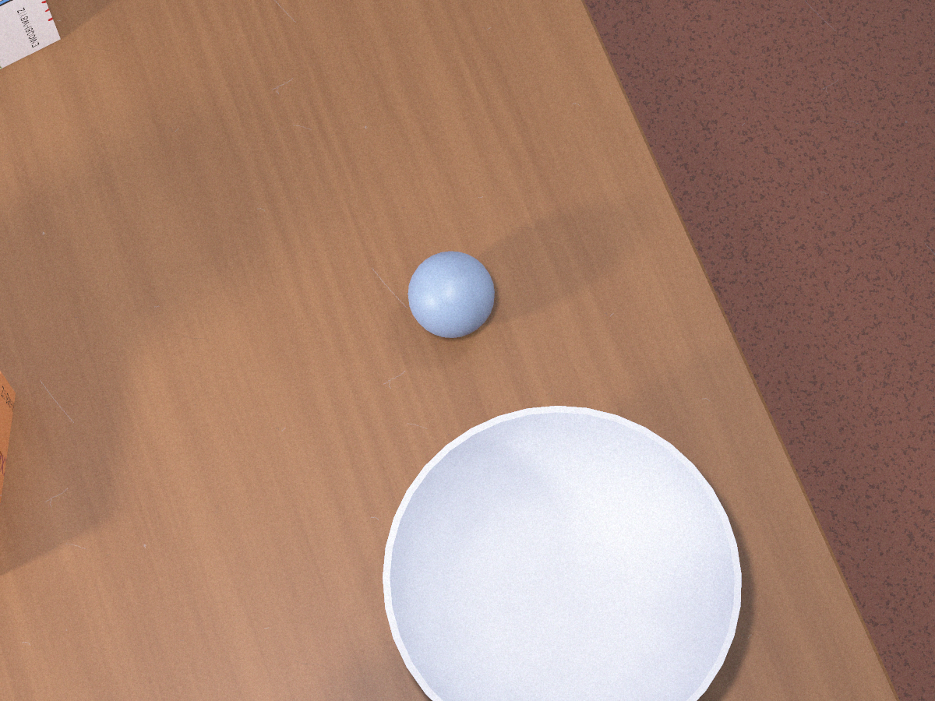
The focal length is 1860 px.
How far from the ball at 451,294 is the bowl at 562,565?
13.1 cm
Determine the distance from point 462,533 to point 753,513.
13.3 cm
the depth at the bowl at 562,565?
82.9 cm
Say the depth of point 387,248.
88.5 cm
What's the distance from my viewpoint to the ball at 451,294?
83.6 cm
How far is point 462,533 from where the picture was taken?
82.7 cm
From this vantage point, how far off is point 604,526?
83.5 cm
